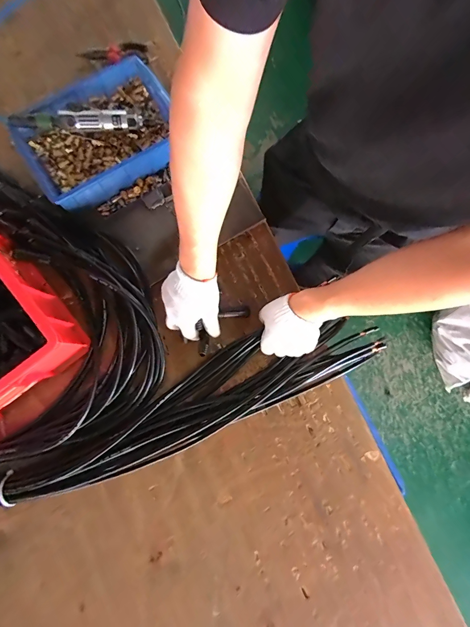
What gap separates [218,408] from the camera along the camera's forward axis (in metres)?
0.585

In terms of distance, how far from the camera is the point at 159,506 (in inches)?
22.70

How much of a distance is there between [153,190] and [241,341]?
14.50 inches

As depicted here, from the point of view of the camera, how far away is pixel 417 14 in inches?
8.11

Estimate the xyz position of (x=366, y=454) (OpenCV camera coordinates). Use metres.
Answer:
(0.249, 0.268, 0.600)

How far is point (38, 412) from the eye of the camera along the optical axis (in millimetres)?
604

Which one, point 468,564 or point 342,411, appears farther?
point 468,564

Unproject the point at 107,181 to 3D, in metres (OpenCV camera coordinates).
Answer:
(-0.244, -0.253, 0.604)

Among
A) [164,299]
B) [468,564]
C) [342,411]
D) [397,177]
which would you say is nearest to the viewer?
[397,177]

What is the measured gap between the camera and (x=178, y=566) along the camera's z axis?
1.853 feet

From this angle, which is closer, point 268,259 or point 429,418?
point 268,259

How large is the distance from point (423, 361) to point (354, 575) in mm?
1043

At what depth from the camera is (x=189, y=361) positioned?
0.616 metres

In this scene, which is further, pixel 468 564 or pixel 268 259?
pixel 468 564

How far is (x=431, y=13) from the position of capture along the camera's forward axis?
201 millimetres

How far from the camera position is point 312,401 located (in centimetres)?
61.4

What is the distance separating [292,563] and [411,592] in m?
0.218

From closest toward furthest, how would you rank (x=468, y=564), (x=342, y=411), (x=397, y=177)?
(x=397, y=177) < (x=342, y=411) < (x=468, y=564)

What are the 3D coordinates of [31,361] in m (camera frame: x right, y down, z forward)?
(-0.305, 0.073, 0.475)

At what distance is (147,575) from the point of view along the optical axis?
0.566 m

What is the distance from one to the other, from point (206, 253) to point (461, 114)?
0.330 m

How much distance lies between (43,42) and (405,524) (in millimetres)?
1261

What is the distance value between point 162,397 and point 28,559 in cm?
36.2
